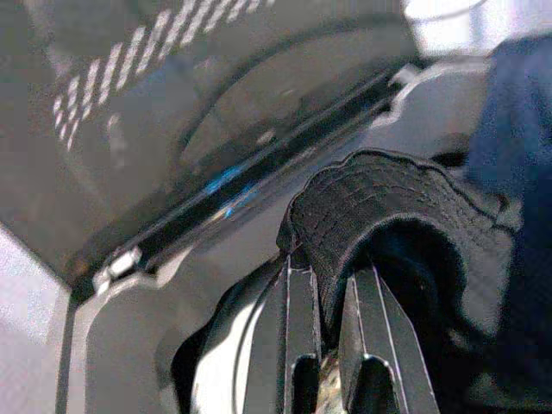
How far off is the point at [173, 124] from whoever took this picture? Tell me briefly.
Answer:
297 millimeters.
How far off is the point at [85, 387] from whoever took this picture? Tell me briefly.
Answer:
228 millimeters.
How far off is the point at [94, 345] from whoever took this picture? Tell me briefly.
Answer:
259 millimeters.
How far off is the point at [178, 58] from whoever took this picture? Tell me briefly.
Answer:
284 millimeters.
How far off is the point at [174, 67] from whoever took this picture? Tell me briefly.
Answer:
286 millimeters.
